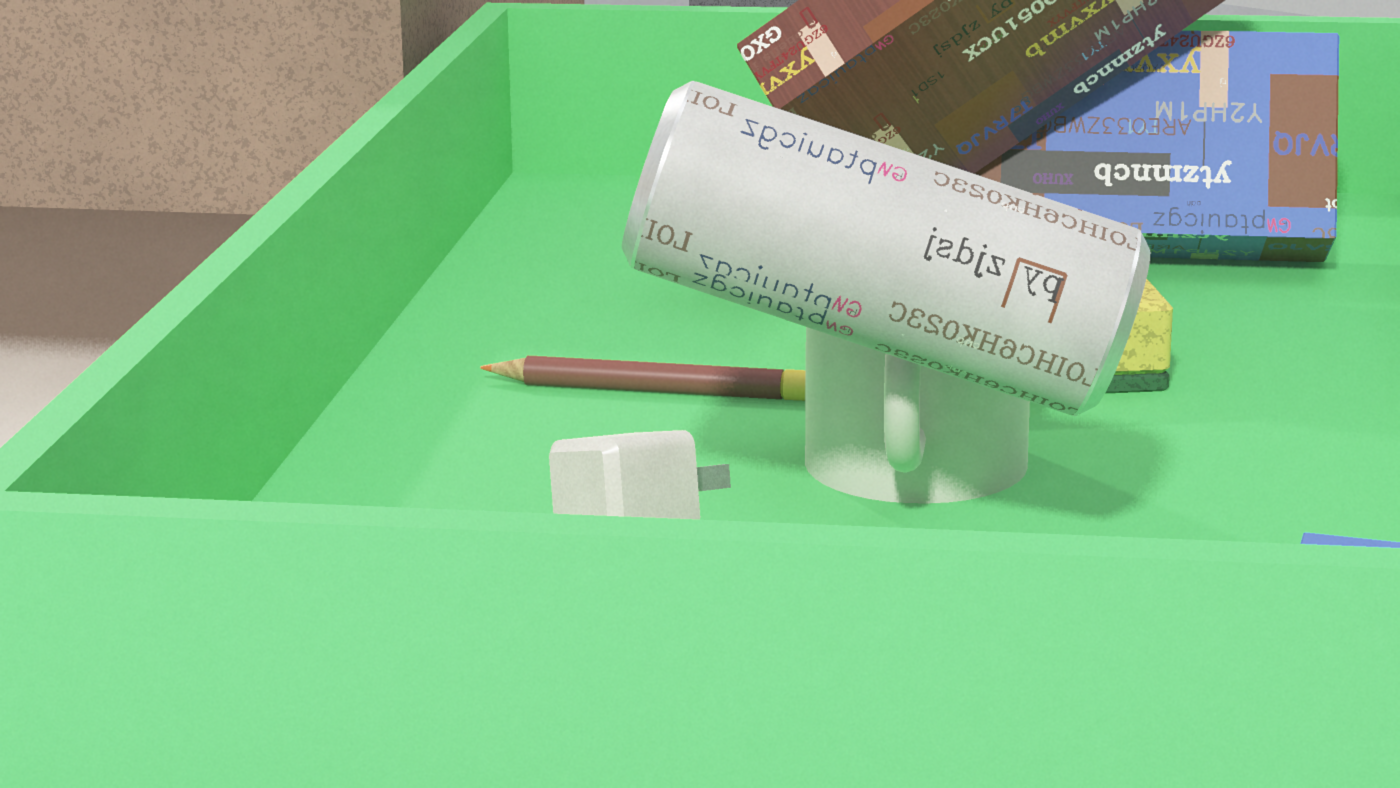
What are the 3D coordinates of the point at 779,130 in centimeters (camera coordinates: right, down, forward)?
(2.1, -6.9, 70.8)

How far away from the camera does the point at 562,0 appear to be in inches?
55.22

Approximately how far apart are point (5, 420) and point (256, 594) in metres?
0.314

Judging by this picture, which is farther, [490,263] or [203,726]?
[490,263]

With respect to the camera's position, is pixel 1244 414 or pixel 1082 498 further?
pixel 1244 414

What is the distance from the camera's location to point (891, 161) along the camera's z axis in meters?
0.710

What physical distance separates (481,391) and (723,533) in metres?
0.325

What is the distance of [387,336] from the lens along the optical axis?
0.952m

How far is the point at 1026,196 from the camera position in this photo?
0.715 metres

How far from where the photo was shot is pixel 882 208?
70.1 cm

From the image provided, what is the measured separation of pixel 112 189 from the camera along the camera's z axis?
112.8 centimetres

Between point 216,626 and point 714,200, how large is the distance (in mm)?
181

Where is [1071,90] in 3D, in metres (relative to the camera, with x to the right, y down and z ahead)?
(0.137, -0.112, 0.997)

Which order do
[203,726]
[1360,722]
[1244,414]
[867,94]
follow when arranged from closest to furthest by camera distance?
[1360,722], [203,726], [1244,414], [867,94]

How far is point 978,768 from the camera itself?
1.925 feet

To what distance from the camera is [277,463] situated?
827 millimetres

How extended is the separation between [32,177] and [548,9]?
22.8 cm
